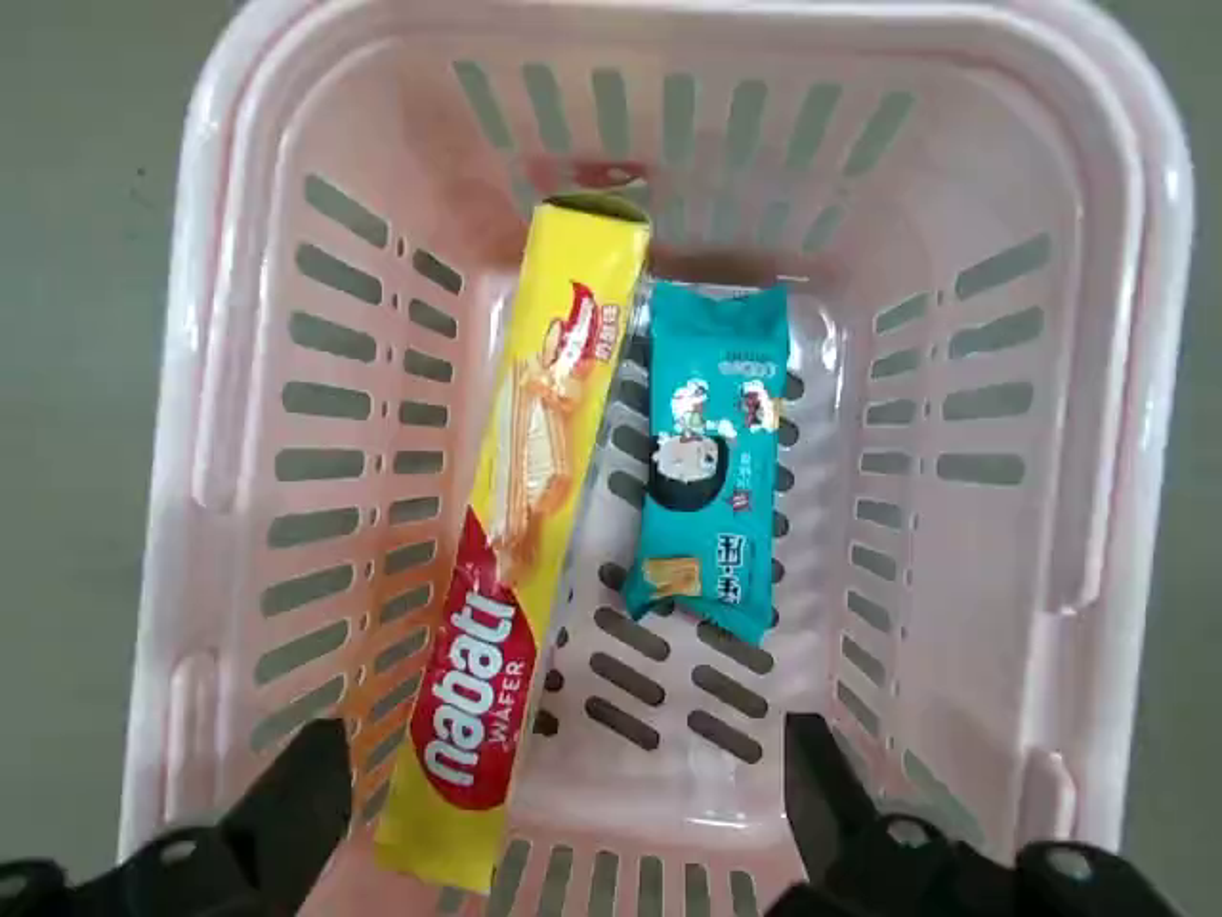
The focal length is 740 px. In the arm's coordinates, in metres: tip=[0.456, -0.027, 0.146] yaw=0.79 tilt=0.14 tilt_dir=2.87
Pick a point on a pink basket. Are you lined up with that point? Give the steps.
Pink basket: pixel (1117, 249)
Spot straight below the gripper: (618, 599)
Gap right in the image: about 0.107 m
Gap up in the image: about 0.095 m
Image right, in the arm's axes = (cos(yaw), sin(yaw)) = (cos(0.79), sin(0.79)) = (0.704, 0.710)
Image up, in the arm's axes = (-sin(yaw), cos(yaw)) = (-0.710, 0.704)
Move = gap right * image right + gap up * image up = 0.107 * (0.704, 0.710) + 0.095 * (-0.710, 0.704) = (0.008, 0.143) m
Goal = tip + move = (0.456, -0.027) + (0.008, 0.143) = (0.464, 0.116) m
Length of the move = sqrt(0.008^2 + 0.143^2) = 0.143 m
Lined up (within 0.02 m)? 0.143 >= 0.02, so no
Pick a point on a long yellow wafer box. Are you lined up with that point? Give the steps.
Long yellow wafer box: pixel (524, 516)
Spot straight below the gripper: (618, 599)
Gap right in the image: about -0.018 m
Gap up in the image: about 0.040 m
Image right, in the arm's axes = (cos(yaw), sin(yaw)) = (cos(0.79), sin(0.79)) = (0.704, 0.710)
Image up, in the arm's axes = (-sin(yaw), cos(yaw)) = (-0.710, 0.704)
Move = gap right * image right + gap up * image up = -0.018 * (0.704, 0.710) + 0.040 * (-0.710, 0.704) = (-0.041, 0.015) m
Goal = tip + move = (0.456, -0.027) + (-0.041, 0.015) = (0.415, -0.012) m
Length of the move = sqrt((-0.041)^2 + 0.015^2) = 0.044 m
Lined up (within 0.02 m)? 0.044 >= 0.02, so no
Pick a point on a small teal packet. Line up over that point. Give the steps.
Small teal packet: pixel (713, 453)
Spot straight below the gripper: (618, 599)
Gap right in the image: about 0.037 m
Gap up in the image: about 0.058 m
Image right, in the arm's axes = (cos(yaw), sin(yaw)) = (cos(0.79), sin(0.79)) = (0.704, 0.710)
Image up, in the arm's axes = (-sin(yaw), cos(yaw)) = (-0.710, 0.704)
Move = gap right * image right + gap up * image up = 0.037 * (0.704, 0.710) + 0.058 * (-0.710, 0.704) = (-0.015, 0.067) m
Goal = tip + move = (0.456, -0.027) + (-0.015, 0.067) = (0.441, 0.040) m
Length of the move = sqrt((-0.015)^2 + 0.067^2) = 0.069 m
Lined up already (within 0.02 m)? 0.069 >= 0.02, so no
